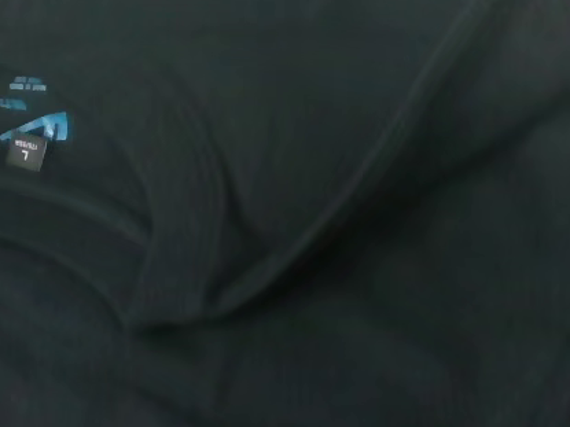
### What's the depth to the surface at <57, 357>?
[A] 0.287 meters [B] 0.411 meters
A

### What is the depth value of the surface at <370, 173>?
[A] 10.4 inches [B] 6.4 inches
A

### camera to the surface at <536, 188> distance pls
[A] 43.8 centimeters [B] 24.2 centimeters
B

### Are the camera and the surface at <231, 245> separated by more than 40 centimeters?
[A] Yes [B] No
B

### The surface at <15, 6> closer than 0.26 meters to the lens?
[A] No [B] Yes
A

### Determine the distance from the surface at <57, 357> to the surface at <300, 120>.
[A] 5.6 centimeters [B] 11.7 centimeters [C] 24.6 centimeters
B

